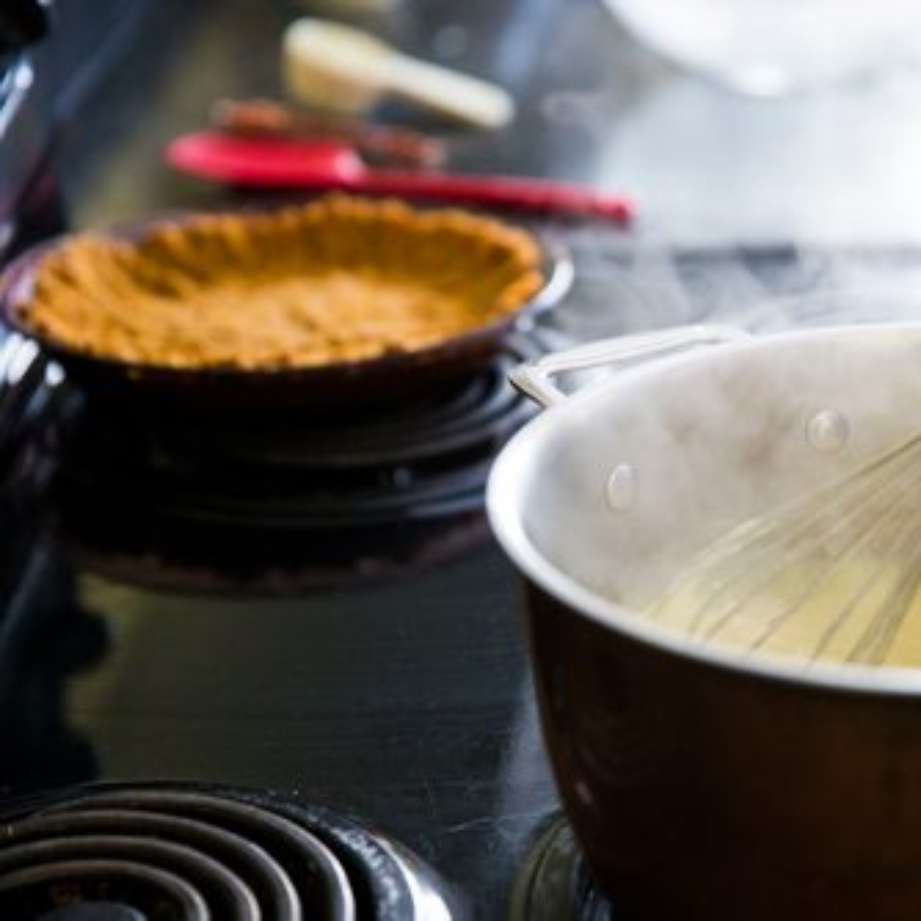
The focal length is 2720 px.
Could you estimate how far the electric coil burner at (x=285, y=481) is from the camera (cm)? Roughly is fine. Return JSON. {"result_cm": 107}
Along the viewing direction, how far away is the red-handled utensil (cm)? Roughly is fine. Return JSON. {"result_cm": 138}
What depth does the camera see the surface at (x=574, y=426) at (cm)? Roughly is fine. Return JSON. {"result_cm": 79}
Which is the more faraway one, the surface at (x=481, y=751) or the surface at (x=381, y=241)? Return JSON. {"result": "surface at (x=381, y=241)"}
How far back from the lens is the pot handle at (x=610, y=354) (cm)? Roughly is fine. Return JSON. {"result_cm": 86}
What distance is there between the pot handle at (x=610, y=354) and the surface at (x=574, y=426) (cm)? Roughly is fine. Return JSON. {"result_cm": 8}
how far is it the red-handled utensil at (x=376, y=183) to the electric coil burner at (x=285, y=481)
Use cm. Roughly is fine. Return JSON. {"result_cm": 35}
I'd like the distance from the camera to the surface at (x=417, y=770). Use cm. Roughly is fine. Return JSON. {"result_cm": 87}
